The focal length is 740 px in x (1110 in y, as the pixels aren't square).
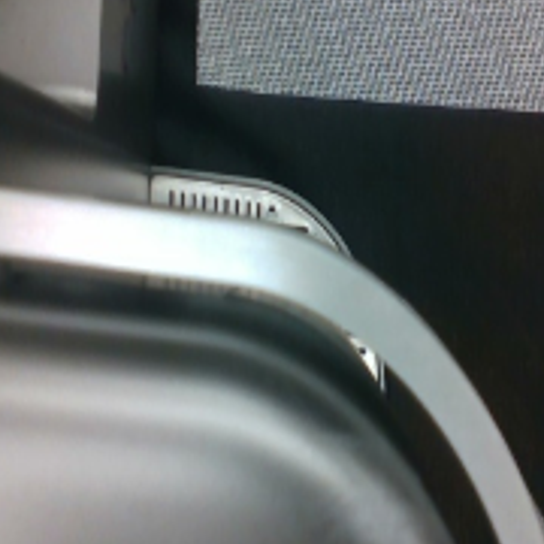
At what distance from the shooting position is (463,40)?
0.407 m

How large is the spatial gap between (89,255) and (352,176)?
0.989ft

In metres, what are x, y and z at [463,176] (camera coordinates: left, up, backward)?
(-0.107, 0.035, -0.409)

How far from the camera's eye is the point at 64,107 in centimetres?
24.8

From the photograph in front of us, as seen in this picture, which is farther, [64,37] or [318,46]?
[318,46]

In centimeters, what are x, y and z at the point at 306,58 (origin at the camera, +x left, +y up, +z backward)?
(-1.9, 7.8, -40.8)

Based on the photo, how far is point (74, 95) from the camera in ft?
0.899

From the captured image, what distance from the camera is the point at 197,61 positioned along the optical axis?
40.7cm

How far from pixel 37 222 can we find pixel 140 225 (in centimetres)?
1.6

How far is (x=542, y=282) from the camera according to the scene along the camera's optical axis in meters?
0.410

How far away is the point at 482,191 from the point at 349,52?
9.0cm

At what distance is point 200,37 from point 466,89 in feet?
0.484

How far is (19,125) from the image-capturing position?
198 mm

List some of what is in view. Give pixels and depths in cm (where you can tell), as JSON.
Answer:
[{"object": "mat", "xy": [412, 7], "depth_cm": 40.7}, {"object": "machine", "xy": [185, 430]}]

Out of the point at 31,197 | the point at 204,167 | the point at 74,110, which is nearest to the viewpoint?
the point at 31,197

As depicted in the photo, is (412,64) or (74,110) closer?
(74,110)

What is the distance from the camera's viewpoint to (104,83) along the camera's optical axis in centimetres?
28.6

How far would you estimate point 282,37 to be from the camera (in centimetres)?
40.8
